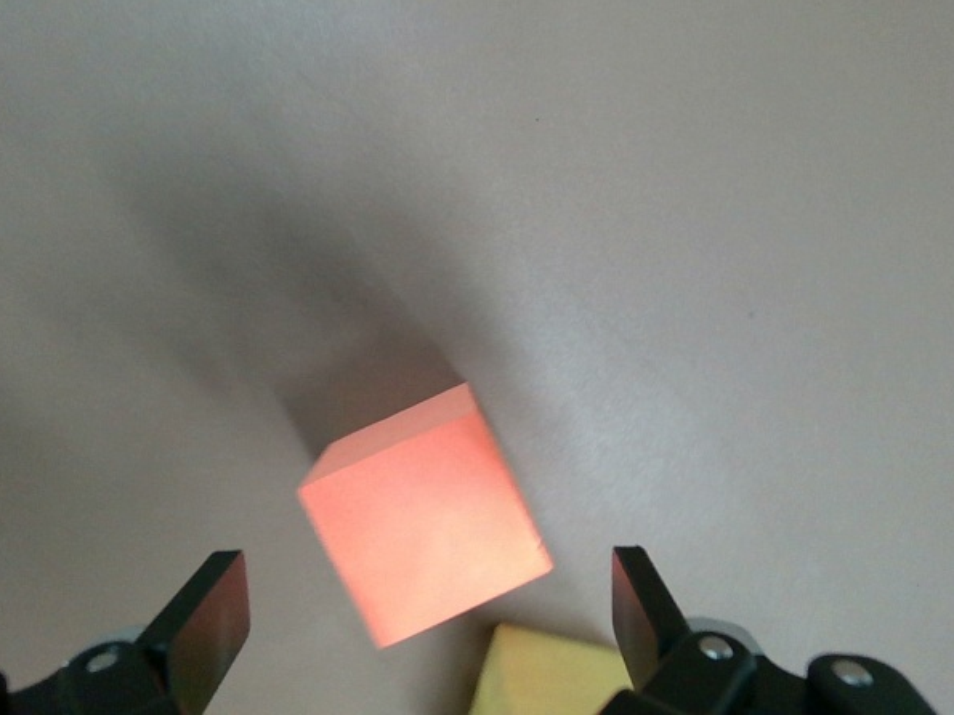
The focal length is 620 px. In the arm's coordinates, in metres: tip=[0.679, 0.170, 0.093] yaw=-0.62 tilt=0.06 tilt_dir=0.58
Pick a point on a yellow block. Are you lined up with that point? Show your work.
Yellow block: pixel (553, 670)
Going straight down, the gripper lands at: (435, 511)
Error right in the picture ≈ 0.044 m
Error up in the picture ≈ -0.078 m
Picture right, in the arm's axes = (cos(yaw), sin(yaw)) = (cos(-0.62), sin(-0.62)) = (0.814, -0.581)
Picture up, in the arm's axes = (-sin(yaw), cos(yaw)) = (0.581, 0.814)
Move = error right * picture right + error up * picture up = 0.044 * (0.814, -0.581) + (-0.078) * (0.581, 0.814) = (-0.010, -0.089) m
Goal = tip + move = (0.679, 0.170) + (-0.010, -0.089) = (0.669, 0.081) m
Length of the move = sqrt((-0.010)^2 + (-0.089)^2) = 0.090 m
Lined up (within 0.02 m)? 0.090 >= 0.02, so no
